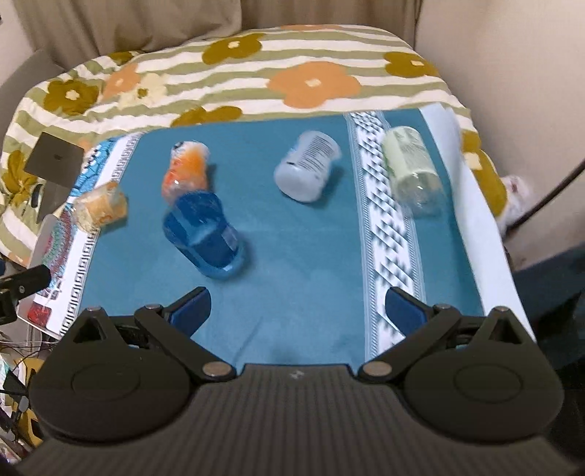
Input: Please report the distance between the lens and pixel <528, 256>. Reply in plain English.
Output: The depth of pixel <528, 256> is 61.4 centimetres.
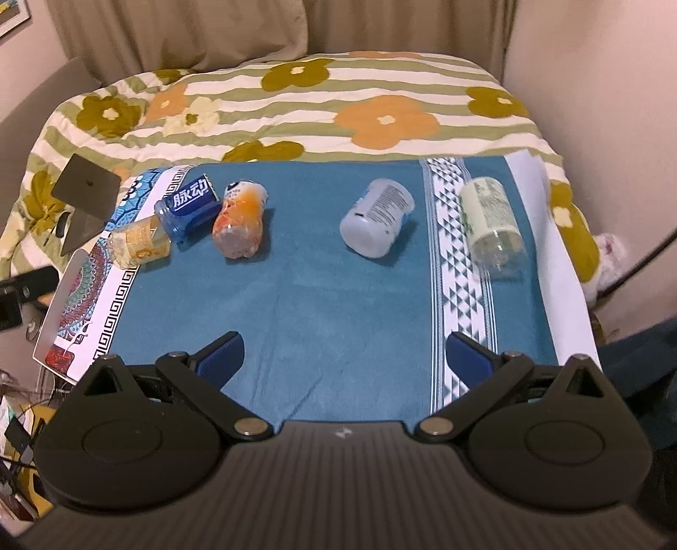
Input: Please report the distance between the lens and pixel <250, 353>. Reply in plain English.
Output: The depth of pixel <250, 353> is 30.9 centimetres.
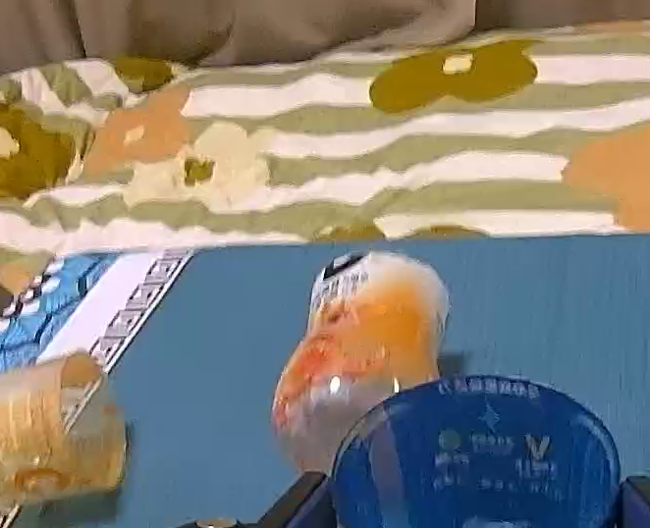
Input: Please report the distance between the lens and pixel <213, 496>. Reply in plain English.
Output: The depth of pixel <213, 496> is 28.1 centimetres.
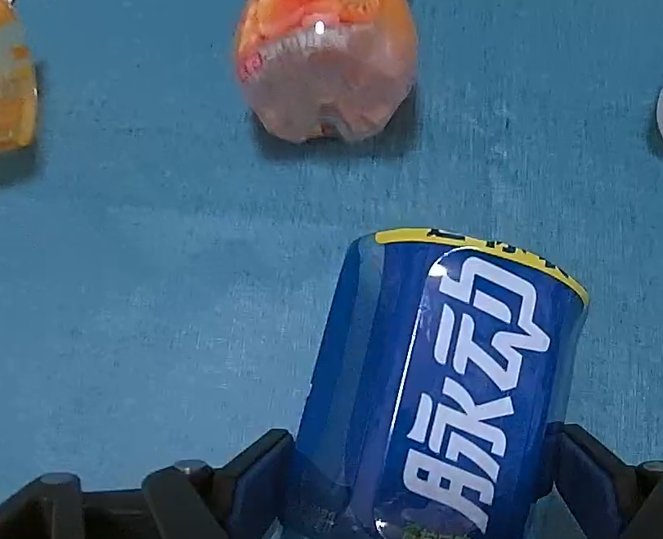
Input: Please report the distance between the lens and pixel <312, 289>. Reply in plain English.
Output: The depth of pixel <312, 289> is 19.5 centimetres.
